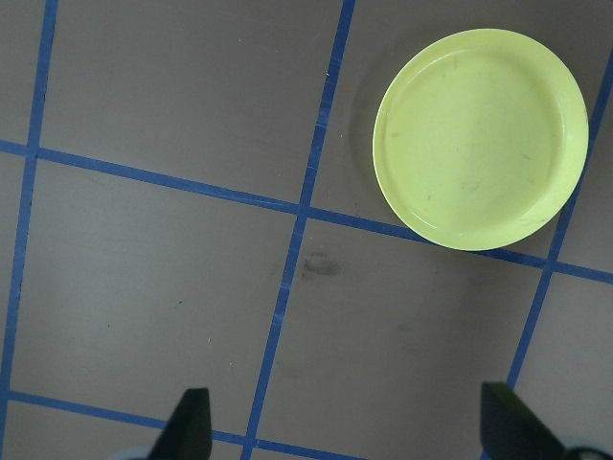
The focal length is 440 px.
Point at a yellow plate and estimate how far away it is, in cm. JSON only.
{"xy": [480, 139], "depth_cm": 39.1}
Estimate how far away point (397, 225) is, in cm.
40.7
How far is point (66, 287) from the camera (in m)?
0.412
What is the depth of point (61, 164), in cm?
39.2
